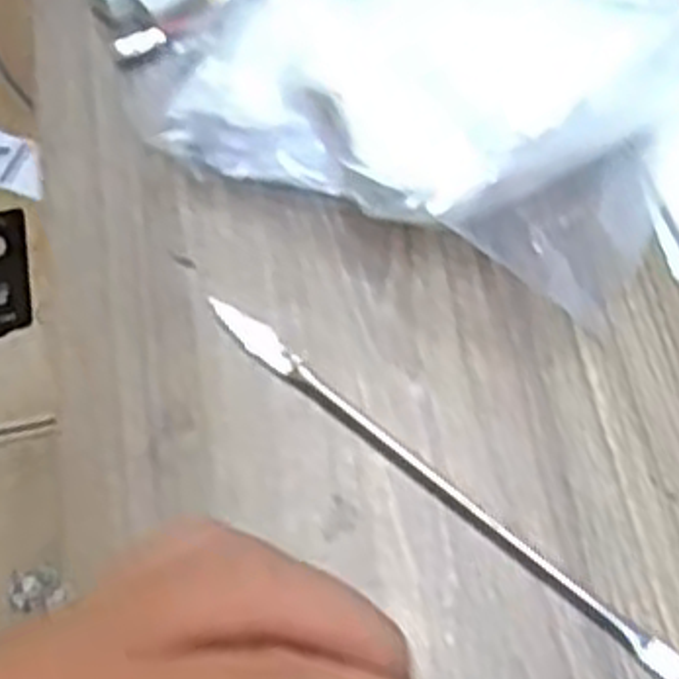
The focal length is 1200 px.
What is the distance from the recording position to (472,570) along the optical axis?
296mm

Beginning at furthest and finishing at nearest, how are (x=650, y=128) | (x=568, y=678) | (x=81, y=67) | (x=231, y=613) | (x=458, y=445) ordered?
(x=81, y=67)
(x=650, y=128)
(x=458, y=445)
(x=568, y=678)
(x=231, y=613)

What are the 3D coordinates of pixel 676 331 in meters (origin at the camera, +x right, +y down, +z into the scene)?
(0.093, -0.002, 0.325)

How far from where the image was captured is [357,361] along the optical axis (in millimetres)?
327

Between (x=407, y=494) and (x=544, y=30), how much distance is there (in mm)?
128

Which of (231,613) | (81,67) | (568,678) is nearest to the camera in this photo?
(231,613)

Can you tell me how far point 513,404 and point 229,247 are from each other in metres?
0.095

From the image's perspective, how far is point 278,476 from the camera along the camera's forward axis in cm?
30.8

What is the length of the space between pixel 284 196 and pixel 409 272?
0.153 feet

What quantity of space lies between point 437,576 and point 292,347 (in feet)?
0.244

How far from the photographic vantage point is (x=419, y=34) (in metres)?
0.318

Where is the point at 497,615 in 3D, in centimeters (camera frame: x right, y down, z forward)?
(3.9, 6.7, 29.1)

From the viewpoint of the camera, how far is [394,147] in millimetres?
319

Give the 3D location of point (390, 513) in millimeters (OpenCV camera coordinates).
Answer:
(13, 44, 304)

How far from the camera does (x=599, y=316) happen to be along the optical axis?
32.8 cm

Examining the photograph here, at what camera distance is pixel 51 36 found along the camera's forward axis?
395 millimetres

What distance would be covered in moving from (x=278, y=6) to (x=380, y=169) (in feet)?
0.195

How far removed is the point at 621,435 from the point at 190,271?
129 mm

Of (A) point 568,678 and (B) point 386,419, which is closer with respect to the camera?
(A) point 568,678

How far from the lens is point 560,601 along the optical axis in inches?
11.45

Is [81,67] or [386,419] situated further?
[81,67]

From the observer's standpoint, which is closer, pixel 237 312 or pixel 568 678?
pixel 568 678

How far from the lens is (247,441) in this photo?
12.39 inches
